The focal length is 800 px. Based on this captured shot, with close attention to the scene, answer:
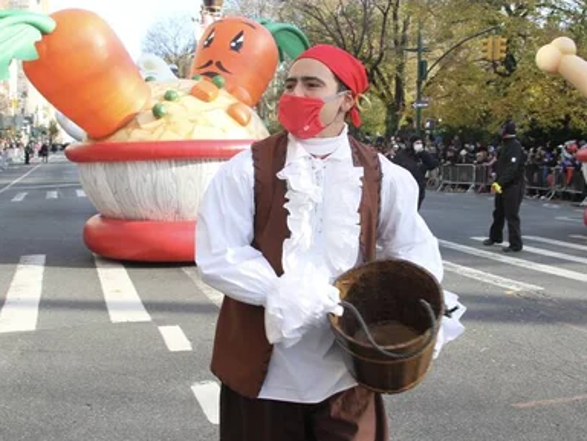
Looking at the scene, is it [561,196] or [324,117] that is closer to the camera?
[324,117]

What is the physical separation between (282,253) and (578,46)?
1176 inches

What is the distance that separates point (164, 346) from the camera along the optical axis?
5.92 m

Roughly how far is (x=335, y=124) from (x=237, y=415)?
100cm

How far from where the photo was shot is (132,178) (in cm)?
911

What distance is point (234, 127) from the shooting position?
9456 millimetres

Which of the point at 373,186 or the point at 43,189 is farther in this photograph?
the point at 43,189

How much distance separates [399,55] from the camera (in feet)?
123

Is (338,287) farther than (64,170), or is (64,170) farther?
(64,170)

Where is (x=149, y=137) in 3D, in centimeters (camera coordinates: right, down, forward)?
(-164, -94, 910)

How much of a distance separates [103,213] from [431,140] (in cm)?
3005

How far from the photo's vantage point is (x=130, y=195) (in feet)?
30.4

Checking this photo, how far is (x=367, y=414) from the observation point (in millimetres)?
2546

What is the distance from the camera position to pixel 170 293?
8.08 meters

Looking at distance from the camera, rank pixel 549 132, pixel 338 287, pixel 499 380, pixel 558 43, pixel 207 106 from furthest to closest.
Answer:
1. pixel 549 132
2. pixel 558 43
3. pixel 207 106
4. pixel 499 380
5. pixel 338 287

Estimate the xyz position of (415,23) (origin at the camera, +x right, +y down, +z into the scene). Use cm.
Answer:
(561, -906, 3702)

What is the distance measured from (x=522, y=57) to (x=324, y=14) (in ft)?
32.7

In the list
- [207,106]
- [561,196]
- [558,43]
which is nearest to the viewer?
[207,106]

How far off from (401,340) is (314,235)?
441 mm

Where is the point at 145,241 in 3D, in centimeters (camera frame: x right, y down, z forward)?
(-172, 24, 933)

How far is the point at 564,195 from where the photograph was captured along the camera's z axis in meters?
23.8

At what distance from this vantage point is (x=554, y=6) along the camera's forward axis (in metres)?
31.4

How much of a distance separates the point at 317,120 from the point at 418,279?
598 mm
